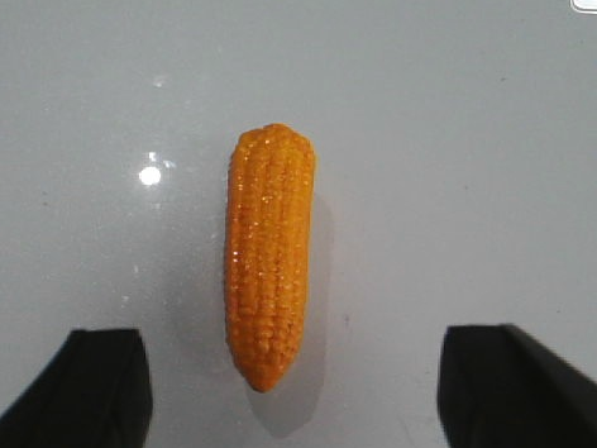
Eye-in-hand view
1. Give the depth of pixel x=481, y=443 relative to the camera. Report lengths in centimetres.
Estimated at 9.5 centimetres.
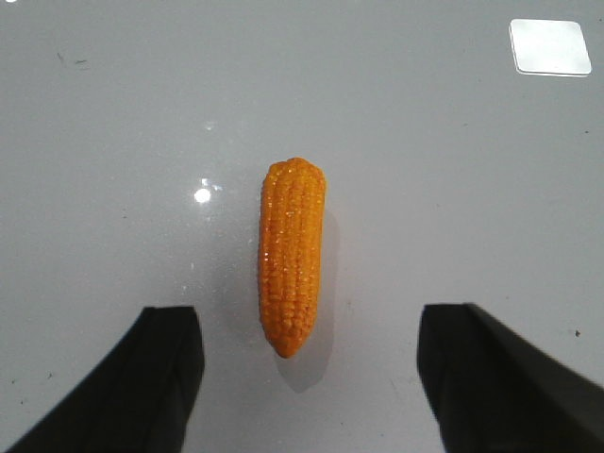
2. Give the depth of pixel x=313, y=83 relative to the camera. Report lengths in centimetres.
Estimated at 41.7 centimetres.
